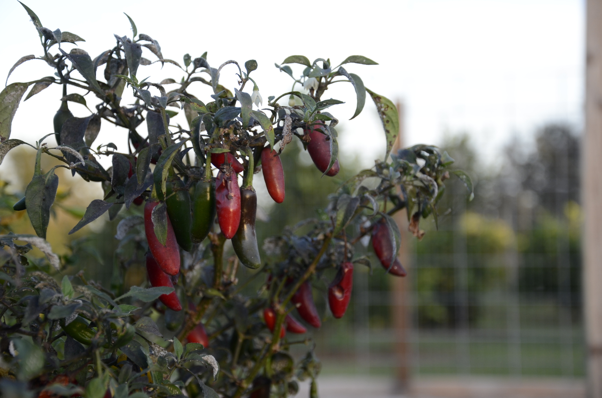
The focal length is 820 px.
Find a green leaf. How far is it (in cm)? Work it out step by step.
Position in the image: (387, 119)
Endpoints: (381, 95), (388, 156)
Size in pixels = sqrt((388 - 381)**2 + (156 - 95)**2) = 61 px
Real size ~ 5.8 cm
Depth = focal length * real size / size in pixels = 820 * 5.8 / 61 = 78.0 cm
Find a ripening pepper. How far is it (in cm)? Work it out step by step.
Position in the image: (247, 231)
Endpoints: (246, 188), (248, 267)
Size in pixels = sqrt((248 - 246)**2 + (267 - 188)**2) = 79 px
Real size ~ 6.3 cm
Depth = focal length * real size / size in pixels = 820 * 6.3 / 79 = 65.4 cm
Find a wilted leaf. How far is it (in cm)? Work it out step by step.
Position in the image: (92, 213)
Endpoints: (68, 234), (107, 202)
Size in pixels = sqrt((107 - 68)**2 + (234 - 202)**2) = 50 px
Real size ~ 3.9 cm
Depth = focal length * real size / size in pixels = 820 * 3.9 / 50 = 64.0 cm
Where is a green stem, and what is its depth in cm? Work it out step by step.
Position in the image: (248, 169)
Endpoints: (246, 188), (249, 148)
Size in pixels = sqrt((249 - 246)**2 + (188 - 148)**2) = 40 px
Real size ~ 3.3 cm
Depth = focal length * real size / size in pixels = 820 * 3.3 / 40 = 67.7 cm
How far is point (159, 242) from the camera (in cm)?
63.2
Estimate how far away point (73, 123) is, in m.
0.72
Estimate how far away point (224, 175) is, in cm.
63.4
